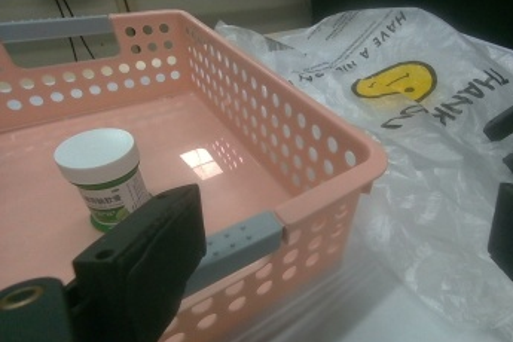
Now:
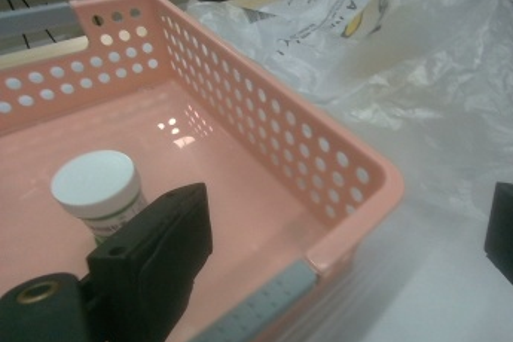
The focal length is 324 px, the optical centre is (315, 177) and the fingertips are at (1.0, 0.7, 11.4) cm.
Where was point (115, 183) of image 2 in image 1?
[115, 152]
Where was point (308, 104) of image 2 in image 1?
[304, 94]
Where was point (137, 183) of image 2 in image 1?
[135, 158]
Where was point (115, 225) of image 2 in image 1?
[108, 198]
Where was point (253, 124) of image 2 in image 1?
[256, 123]
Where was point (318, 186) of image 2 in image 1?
[311, 179]
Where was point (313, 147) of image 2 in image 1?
[306, 137]
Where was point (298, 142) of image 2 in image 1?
[294, 134]
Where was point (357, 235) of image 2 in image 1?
[330, 199]
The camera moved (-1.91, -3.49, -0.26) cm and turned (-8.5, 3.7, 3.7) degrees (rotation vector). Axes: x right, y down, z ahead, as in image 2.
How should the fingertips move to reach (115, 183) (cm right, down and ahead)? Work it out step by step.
Match in image 1: (115, 152)
Lens distortion: small
Corrected for the turn = (115, 152) rotated by (8.5, -3.7, -3.7) degrees = (77, 115)
Shift in y = 115 - 183 = -68 px
Pixels from centre = 115 - 177 = -62 px
Depth = (focal length * move down - pixels from centre * move ahead) / shift = (324 * (-3.49) - (-62) * (-0.26)) / (-68) = (-1130.76 - 16.12) / (-68) = -1146.88 / (-68) = 16.9 cm
Right of the camera ≈ -10.6 cm
Down from the camera ≈ 0.3 cm
Offset = (right, down, depth) - fingertips = (-10.6, 0.3, 16.9) - (1.0, 0.7, 11.4) = (-11.6, -0.4, 5.5) cm
Between the fingers? no
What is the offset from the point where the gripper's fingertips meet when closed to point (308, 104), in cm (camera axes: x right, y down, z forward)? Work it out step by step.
Match in image 1: (304, 94)
Lens distortion: small
Corrected for the turn = (304, 94) rotated by (8.5, -3.7, -3.7) degrees = (275, 41)
Shift in y = 41 - 104 = -63 px
Pixels from centre = 41 - 177 = -136 px
Depth = (focal length * move down - pixels from centre * move ahead) / shift = (324 * (-3.49) - (-136) * (-0.26)) / (-63) = (-1130.76 - 35.36) / (-63) = -1166.12 / (-63) = 18.5 cm
Right of the camera = (x - centre x) * depth / focal length = (308 - 315) * 18.5 / 324 = -0.4 cm
Down from the camera = (y - centre y) * depth / focal length = (104 - 177) * 18.5 / 324 = -4.2 cm
Offset = (right, down, depth) - fingertips = (-0.4, -4.2, 18.5) - (1.0, 0.7, 11.4) = (-1.4, -4.9, 7.1) cm
Between the fingers? no
